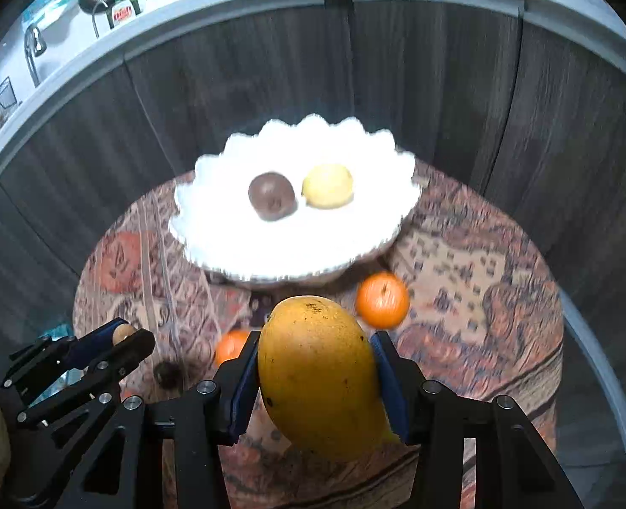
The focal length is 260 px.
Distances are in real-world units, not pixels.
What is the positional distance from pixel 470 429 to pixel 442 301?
0.186 metres

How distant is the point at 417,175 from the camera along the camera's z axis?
0.343 metres

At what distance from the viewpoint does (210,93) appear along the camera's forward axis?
41.3 cm

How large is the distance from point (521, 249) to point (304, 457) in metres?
0.314

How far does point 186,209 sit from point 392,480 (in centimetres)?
34.9

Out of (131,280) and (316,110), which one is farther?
(316,110)

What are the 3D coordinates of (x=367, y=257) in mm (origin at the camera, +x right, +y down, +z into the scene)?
(56, 3, 270)

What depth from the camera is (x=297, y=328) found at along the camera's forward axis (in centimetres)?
9.5

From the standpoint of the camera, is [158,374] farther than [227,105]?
No

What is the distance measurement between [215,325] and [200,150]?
40.5cm

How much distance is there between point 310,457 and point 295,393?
132 mm

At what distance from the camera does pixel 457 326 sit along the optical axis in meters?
0.208

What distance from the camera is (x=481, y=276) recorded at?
23.6 cm

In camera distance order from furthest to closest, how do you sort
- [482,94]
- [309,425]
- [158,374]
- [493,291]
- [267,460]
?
[482,94]
[493,291]
[158,374]
[267,460]
[309,425]

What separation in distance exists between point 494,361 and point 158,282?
0.383 m

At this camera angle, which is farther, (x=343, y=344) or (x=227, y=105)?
(x=227, y=105)

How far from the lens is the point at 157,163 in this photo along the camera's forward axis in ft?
1.501

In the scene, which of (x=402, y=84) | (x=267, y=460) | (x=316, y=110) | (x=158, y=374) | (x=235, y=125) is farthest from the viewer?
(x=316, y=110)

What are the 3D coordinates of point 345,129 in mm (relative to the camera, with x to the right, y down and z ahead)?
(46, -181, 345)

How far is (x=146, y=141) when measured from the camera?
41.2 centimetres

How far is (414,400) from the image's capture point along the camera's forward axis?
0.215 ft

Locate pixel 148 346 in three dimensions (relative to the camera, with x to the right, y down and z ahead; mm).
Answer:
(-108, 58, 139)

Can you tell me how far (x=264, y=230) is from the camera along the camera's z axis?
0.314m
